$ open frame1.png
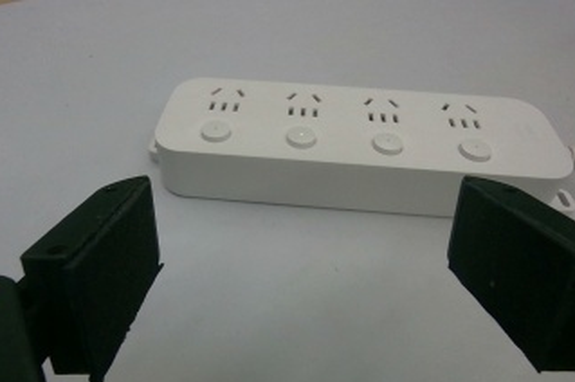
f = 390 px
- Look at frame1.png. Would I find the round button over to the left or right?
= right
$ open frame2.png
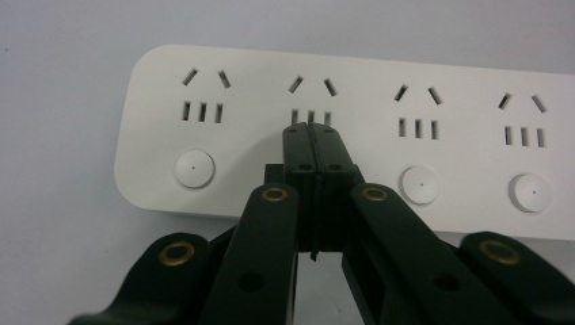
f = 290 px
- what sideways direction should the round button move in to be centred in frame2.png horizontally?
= right
